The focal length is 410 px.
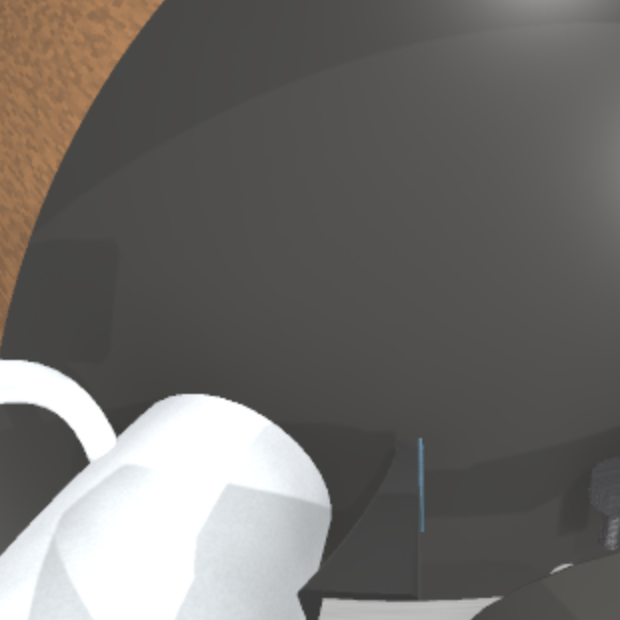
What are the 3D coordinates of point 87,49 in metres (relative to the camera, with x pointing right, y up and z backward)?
(-0.625, 0.667, -0.834)

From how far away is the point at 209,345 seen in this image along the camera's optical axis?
11.2cm

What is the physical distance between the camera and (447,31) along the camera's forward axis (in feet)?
0.250

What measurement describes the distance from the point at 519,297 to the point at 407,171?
0.130ft

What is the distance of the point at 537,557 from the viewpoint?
10.6cm

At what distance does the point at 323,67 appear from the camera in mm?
86

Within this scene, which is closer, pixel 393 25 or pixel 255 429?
pixel 393 25

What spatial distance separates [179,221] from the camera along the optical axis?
0.344 ft

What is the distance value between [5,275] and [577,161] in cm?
145.9

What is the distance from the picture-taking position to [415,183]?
0.088 meters

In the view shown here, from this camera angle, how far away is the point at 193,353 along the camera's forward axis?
0.114 meters

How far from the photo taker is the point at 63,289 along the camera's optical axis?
0.400 ft

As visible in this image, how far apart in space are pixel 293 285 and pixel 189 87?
6.0cm

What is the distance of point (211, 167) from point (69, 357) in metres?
0.084

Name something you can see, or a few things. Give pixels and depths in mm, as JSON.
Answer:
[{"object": "mug", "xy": [131, 611], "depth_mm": 50}]

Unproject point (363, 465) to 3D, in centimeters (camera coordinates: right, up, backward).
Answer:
(1.4, -4.4, -11.0)

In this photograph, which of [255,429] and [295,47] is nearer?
[295,47]
